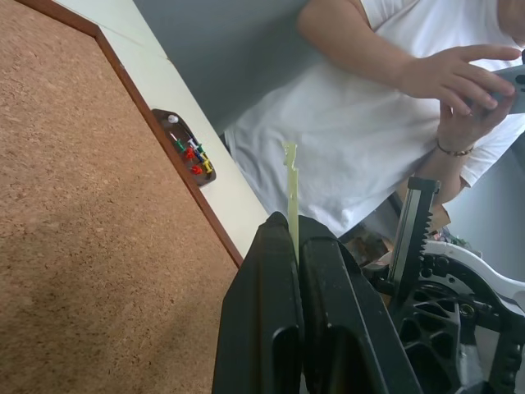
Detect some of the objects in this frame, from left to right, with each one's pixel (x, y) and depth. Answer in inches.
- cork board: [114, 279], 6.0 in
- push pin: [189, 153], 13.3 in
- brown tray: [195, 158], 13.9 in

